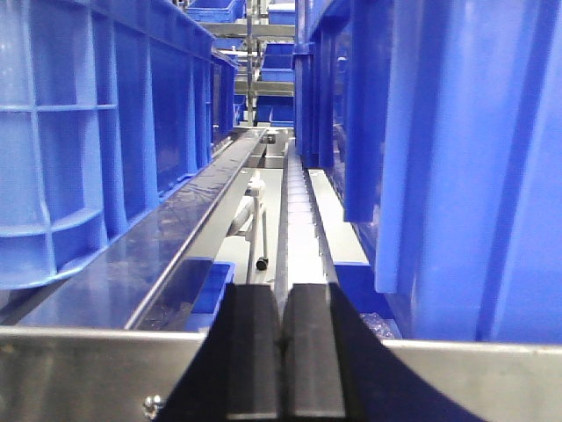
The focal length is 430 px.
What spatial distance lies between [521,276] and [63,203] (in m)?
0.21

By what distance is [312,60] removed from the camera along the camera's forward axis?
0.57 metres

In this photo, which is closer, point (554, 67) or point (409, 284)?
point (554, 67)

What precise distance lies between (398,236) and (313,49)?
1.381ft

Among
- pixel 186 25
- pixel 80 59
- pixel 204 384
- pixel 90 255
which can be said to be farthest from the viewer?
pixel 186 25

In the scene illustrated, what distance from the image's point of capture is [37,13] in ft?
0.64

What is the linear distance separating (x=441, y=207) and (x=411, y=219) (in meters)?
0.02

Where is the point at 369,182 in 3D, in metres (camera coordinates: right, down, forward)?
(0.054, -0.009, 0.263)

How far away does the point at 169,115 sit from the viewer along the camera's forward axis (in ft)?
1.28

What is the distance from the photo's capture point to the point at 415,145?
6.88 inches

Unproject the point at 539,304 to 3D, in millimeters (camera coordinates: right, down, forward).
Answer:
(103, 43, 173)

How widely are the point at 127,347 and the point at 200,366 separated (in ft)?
0.33

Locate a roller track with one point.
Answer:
(299, 212)

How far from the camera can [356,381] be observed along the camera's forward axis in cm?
7.0

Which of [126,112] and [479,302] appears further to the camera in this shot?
[126,112]

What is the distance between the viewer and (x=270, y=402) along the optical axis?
7.0 cm

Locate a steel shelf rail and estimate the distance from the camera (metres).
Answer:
[80,370], 0.165 metres

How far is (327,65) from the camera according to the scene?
0.46 meters

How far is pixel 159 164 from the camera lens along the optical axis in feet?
1.22
